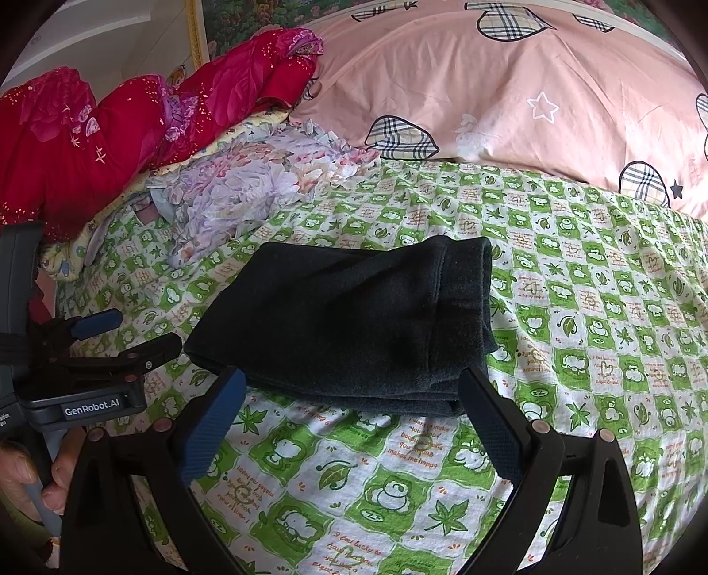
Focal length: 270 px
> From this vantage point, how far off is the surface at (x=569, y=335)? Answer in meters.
0.195 m.
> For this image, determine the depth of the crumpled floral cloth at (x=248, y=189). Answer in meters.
0.434 m.
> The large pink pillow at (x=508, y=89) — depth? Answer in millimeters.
318 mm.
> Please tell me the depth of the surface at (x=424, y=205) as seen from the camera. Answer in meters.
0.379 m.
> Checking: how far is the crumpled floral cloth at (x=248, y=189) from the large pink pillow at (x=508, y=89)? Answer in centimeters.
50.6 cm.
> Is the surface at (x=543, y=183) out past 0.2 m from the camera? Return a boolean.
True
